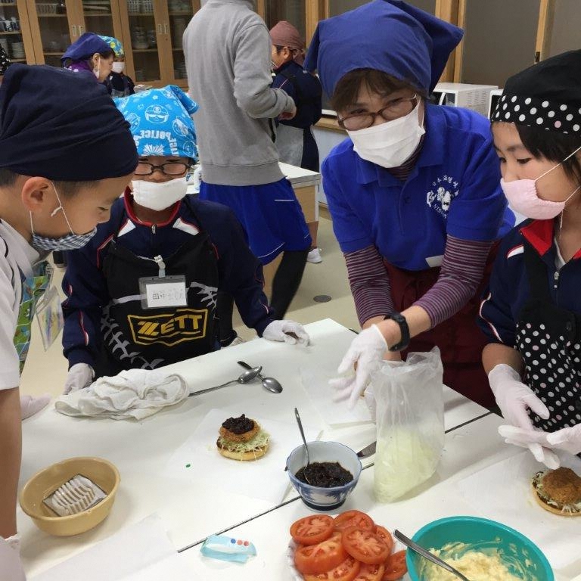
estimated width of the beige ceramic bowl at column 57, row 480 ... 0.16 m
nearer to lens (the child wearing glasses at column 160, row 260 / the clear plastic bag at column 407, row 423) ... The clear plastic bag
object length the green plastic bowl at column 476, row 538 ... 0.20 m
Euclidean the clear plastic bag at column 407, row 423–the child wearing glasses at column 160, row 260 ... 0.70 m
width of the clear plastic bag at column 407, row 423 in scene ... 0.11 m
